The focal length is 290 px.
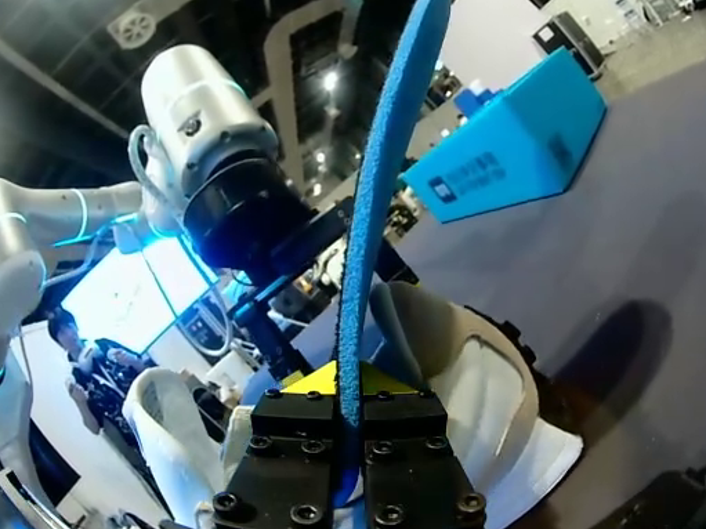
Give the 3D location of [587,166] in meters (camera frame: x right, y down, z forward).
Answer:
(0.311, -0.127, 0.275)

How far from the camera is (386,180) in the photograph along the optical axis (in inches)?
3.04

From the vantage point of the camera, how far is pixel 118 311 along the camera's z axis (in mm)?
1369

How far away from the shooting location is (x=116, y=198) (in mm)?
443

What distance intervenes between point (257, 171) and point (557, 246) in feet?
0.876

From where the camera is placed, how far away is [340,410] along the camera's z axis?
8.6 cm

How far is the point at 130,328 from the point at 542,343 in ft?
6.477

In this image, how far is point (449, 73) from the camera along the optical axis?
17.829 feet

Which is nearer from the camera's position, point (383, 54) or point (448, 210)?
point (448, 210)

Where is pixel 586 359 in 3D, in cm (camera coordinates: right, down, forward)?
(13.8, 5.8, 12.4)

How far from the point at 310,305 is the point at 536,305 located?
2545 mm

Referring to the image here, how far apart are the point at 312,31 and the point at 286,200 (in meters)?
6.713

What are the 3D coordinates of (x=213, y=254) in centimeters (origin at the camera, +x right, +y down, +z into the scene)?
(-7.8, -0.5, 15.0)

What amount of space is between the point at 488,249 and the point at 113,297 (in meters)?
1.986

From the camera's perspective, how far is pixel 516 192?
36.7 cm

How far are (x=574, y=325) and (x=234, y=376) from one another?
4477 millimetres

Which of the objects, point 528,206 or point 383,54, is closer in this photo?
point 528,206

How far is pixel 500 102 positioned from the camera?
273 mm

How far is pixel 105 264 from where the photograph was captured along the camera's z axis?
1.376 meters

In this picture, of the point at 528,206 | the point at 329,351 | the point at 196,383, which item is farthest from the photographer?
the point at 196,383

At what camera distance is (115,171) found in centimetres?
398.5

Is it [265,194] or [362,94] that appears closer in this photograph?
[265,194]

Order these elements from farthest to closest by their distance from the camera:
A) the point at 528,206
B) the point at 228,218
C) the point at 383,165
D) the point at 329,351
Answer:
the point at 329,351 → the point at 528,206 → the point at 228,218 → the point at 383,165
